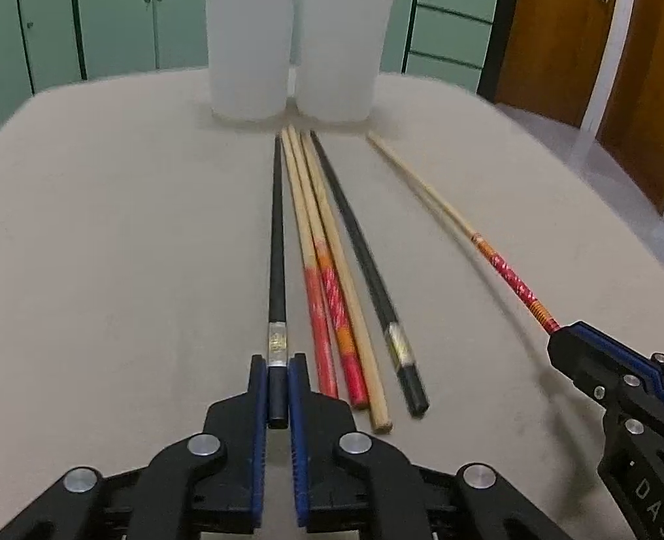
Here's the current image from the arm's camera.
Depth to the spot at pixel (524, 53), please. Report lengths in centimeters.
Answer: 197.6 cm
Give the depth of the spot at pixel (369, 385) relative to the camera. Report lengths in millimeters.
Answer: 145 mm
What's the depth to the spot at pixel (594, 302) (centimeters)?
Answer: 20.7 cm
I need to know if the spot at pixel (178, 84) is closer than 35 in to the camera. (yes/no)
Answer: Yes
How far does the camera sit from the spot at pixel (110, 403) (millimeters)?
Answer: 126 mm
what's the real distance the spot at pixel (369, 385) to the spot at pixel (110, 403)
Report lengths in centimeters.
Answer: 9.7 cm
